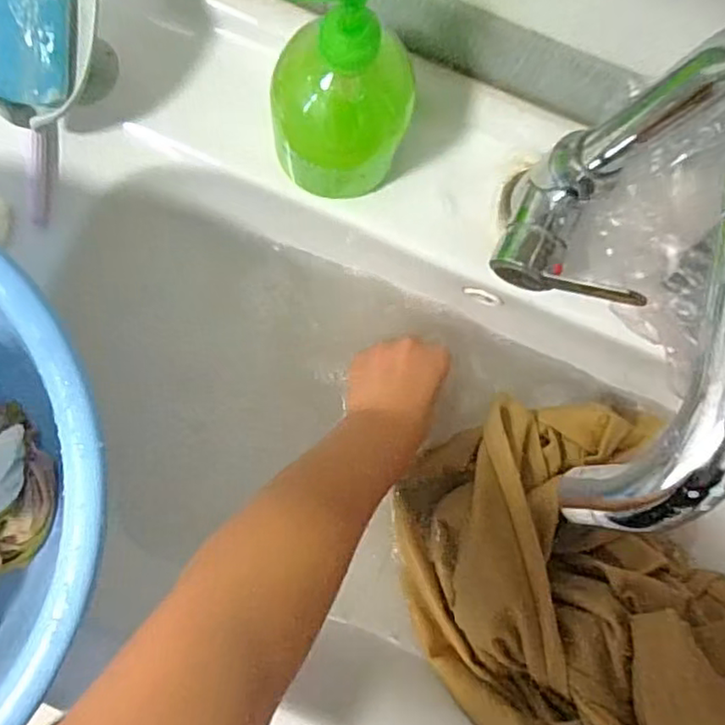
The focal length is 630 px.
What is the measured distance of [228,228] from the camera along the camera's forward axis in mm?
467

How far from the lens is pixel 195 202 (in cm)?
45.5

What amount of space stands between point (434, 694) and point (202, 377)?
0.925 ft

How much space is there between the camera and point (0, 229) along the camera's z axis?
0.398 m

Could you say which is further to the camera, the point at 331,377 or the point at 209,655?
the point at 331,377

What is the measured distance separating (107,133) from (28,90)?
6.3 cm

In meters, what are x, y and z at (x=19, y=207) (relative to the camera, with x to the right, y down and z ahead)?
(-0.228, -0.103, 0.396)

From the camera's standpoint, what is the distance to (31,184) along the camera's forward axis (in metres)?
0.395

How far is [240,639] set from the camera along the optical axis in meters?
0.248

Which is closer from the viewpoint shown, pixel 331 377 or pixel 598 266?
pixel 598 266

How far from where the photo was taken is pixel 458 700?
454 millimetres

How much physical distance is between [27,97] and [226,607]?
1.047 feet

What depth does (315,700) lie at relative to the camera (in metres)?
0.420

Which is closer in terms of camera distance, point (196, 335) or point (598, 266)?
point (598, 266)

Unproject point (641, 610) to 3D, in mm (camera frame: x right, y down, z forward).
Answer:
(175, 157, 421)

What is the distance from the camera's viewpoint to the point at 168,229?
1.492 feet

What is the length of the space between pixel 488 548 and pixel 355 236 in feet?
0.795

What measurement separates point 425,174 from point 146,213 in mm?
201

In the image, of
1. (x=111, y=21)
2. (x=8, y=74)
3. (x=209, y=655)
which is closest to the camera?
(x=209, y=655)

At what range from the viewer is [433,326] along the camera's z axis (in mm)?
499

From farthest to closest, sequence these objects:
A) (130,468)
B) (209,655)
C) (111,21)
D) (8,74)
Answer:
(130,468) → (111,21) → (8,74) → (209,655)

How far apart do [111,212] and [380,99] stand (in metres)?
0.212

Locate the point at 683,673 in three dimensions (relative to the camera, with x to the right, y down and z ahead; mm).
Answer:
(189, 185, 398)
